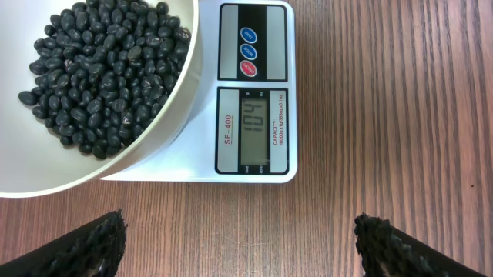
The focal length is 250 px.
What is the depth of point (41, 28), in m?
0.190
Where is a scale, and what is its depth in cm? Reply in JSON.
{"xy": [233, 146], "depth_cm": 19.1}
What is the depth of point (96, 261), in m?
0.080
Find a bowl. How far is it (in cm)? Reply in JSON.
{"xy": [45, 168], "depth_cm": 15.7}
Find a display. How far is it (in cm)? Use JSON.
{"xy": [254, 105], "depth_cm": 19.6}
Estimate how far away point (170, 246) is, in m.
0.204
